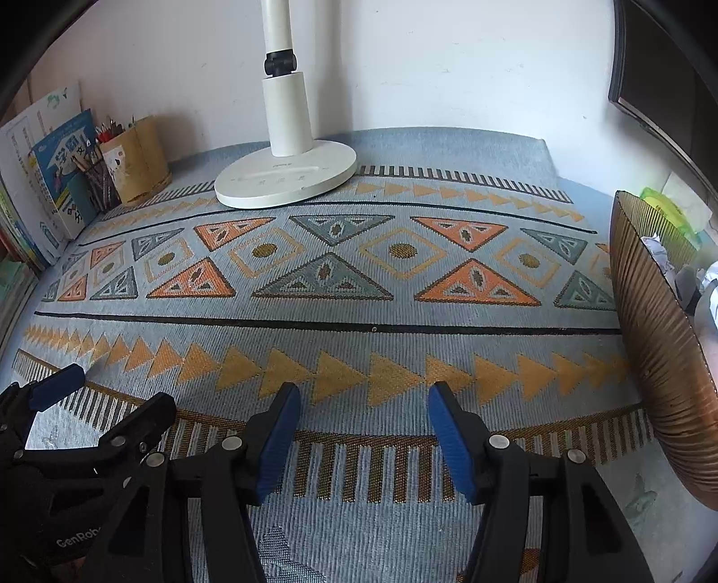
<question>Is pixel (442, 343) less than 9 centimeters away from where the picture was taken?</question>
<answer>no</answer>
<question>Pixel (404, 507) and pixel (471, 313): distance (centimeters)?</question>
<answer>About 11.1 centimeters apart.</answer>
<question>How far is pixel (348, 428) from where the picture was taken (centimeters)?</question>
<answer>It's about 11.7 centimeters away.</answer>
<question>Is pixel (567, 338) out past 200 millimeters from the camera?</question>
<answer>no</answer>
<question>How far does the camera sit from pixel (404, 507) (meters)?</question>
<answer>Somewhere near 0.095 meters.</answer>
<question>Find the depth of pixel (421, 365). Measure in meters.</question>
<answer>0.135 meters, roughly.</answer>
